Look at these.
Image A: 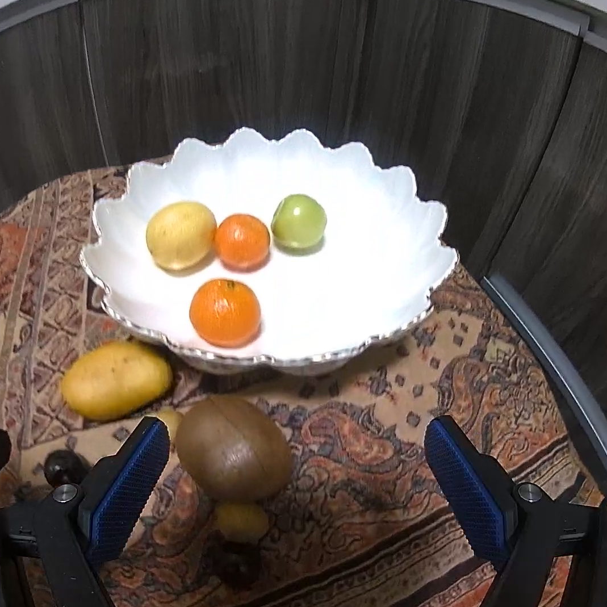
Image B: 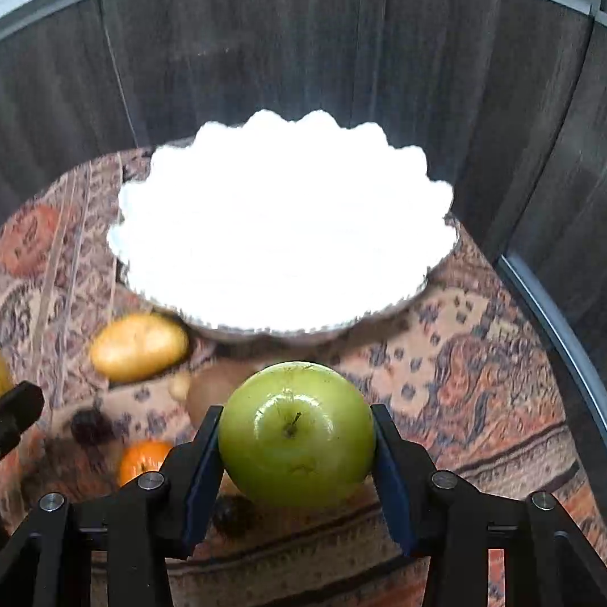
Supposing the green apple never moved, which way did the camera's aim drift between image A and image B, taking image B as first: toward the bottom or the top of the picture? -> the bottom
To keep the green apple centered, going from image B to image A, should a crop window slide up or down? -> up
